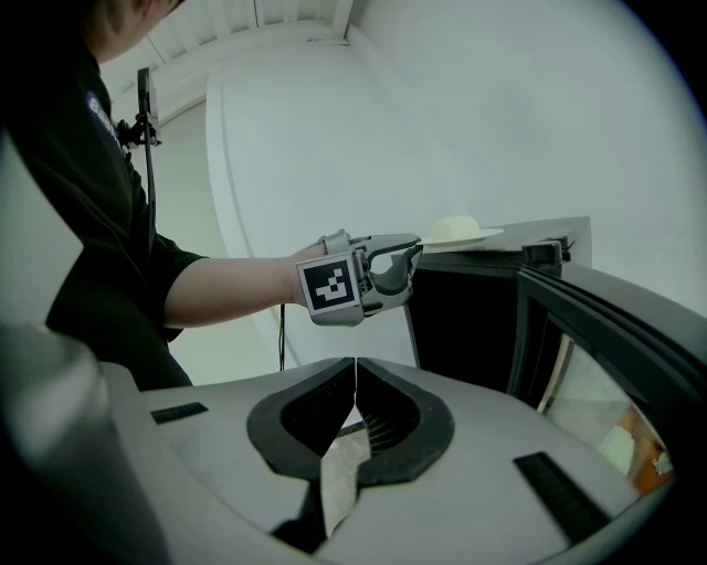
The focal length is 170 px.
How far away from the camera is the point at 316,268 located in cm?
15.3

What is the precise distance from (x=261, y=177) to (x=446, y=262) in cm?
80.7

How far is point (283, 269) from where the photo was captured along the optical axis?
0.675ft

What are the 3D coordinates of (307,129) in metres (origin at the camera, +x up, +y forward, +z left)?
(0.732, 0.630, 0.233)

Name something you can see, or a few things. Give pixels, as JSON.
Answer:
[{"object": "plate", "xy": [487, 233]}]

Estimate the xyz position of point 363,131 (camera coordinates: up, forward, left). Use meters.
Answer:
(0.758, 0.685, -0.042)

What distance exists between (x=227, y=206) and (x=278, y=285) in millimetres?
703

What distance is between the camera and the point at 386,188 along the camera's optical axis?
0.743 meters

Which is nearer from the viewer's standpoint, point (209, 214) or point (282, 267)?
point (282, 267)

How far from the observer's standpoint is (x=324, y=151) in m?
0.662

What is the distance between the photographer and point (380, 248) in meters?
0.230

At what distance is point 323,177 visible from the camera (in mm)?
677

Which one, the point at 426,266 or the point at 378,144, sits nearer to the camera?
the point at 426,266

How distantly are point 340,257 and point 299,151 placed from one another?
0.789 m

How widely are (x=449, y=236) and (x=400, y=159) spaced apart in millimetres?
766

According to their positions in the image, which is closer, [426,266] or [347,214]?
[426,266]

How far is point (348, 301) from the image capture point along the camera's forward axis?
165 millimetres

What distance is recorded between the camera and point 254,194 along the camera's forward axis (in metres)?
0.624
